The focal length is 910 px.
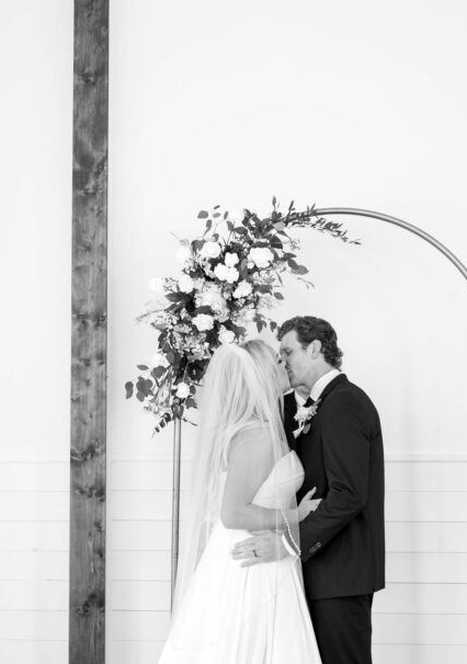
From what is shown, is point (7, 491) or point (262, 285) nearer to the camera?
point (262, 285)

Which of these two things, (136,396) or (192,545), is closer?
(192,545)

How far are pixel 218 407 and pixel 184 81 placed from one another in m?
2.49

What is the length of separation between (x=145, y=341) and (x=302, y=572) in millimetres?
2001

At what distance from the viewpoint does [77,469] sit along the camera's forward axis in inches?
180

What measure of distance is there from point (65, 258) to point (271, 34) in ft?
5.17

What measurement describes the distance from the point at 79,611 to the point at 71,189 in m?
2.16

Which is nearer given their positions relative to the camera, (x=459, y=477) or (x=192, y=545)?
(x=192, y=545)

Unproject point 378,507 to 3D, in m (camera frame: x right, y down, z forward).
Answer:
(0.50, 0.60, 3.07)

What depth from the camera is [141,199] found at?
4.78 m

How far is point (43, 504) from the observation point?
15.4 feet

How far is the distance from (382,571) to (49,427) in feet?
7.46

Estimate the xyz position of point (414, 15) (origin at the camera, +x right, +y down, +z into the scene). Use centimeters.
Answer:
(93, -162, 474)

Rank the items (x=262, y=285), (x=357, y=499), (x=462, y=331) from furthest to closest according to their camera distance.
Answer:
(x=462, y=331) > (x=262, y=285) > (x=357, y=499)

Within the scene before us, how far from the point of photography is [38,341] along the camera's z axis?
4.78 m

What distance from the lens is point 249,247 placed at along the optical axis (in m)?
3.83

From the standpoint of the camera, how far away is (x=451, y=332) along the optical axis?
15.0 feet

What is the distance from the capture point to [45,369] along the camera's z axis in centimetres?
476

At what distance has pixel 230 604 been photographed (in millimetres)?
2789

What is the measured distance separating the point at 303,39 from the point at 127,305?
1.64 meters

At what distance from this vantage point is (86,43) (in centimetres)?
475

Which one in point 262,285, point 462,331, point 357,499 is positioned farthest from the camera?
point 462,331

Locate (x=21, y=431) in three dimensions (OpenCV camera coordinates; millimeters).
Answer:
(-1102, 518, 4763)
